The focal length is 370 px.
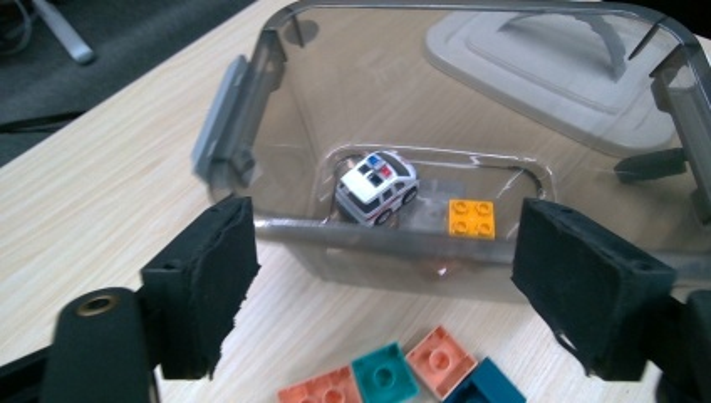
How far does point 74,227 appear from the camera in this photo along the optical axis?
0.307 meters

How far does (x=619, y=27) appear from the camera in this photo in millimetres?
210

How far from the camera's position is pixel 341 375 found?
8.69 inches

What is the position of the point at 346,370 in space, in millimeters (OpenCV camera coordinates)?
(-5, 102, 221)

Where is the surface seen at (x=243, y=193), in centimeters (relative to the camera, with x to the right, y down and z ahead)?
(-5.5, -0.4, 18.0)

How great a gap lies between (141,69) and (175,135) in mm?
1243

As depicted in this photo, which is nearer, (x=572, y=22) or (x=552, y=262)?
(x=552, y=262)

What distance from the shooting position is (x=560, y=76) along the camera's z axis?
33.5 cm

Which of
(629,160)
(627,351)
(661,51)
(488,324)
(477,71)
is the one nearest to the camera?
(627,351)

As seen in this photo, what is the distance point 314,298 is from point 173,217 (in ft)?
0.465

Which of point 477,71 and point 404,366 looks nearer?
point 404,366

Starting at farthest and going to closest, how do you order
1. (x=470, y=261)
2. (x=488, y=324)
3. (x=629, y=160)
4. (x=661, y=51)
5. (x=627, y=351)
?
(x=629, y=160) → (x=488, y=324) → (x=661, y=51) → (x=470, y=261) → (x=627, y=351)

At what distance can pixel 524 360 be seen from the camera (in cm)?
23.8

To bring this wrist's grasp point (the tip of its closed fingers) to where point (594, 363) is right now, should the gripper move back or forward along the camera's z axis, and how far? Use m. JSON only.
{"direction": "back", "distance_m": 0.043}

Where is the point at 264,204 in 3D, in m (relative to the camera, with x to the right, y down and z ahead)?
(-0.052, 0.001, 0.207)

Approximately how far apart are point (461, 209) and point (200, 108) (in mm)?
274

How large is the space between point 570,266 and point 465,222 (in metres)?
0.184

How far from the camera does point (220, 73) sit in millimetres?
391

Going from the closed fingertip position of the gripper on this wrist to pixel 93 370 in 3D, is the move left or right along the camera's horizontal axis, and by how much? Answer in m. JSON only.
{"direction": "left", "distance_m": 0.045}

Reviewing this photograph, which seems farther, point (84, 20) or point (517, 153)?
point (84, 20)

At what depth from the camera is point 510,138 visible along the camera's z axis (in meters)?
0.324

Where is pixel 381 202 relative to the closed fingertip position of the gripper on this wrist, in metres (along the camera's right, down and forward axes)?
(0.010, -0.007, 0.155)

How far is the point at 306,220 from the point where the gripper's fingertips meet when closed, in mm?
50

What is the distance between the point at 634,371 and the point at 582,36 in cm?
22.2

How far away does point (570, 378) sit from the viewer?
231 mm

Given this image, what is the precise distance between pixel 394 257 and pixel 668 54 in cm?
19.4

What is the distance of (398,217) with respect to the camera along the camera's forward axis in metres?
0.289
